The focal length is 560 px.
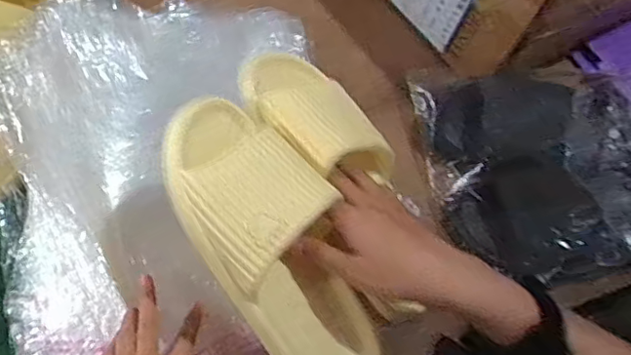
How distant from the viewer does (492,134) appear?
0.646 meters

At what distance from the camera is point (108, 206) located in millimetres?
527

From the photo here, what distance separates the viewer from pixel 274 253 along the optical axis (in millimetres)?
407

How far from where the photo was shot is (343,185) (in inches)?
17.86

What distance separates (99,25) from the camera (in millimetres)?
588

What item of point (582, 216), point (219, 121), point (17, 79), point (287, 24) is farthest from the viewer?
point (287, 24)

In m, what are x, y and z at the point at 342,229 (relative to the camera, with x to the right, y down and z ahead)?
(0.019, 0.039, 0.432)

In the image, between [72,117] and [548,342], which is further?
[72,117]

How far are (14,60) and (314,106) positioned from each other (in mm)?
301

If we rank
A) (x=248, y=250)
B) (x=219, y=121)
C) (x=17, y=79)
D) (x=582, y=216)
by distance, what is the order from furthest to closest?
1. (x=582, y=216)
2. (x=17, y=79)
3. (x=219, y=121)
4. (x=248, y=250)

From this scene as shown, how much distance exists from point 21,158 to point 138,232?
0.131 meters

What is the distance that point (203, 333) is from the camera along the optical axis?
0.508 m

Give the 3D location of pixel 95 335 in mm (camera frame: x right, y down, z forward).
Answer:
(-194, 140, 473)

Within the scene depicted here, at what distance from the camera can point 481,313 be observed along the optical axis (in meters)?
0.410

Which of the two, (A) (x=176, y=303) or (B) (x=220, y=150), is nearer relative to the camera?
(B) (x=220, y=150)

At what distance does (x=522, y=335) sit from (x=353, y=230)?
0.433 ft

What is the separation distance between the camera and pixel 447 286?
40.6cm

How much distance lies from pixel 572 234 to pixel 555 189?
46mm

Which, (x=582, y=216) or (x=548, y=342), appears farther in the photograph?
(x=582, y=216)

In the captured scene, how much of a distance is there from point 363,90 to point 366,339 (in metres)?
0.340

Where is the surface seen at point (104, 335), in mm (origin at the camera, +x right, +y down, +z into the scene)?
(-187, 141, 477)

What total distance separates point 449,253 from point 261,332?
0.149 meters

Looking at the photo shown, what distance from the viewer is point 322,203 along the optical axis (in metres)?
0.434
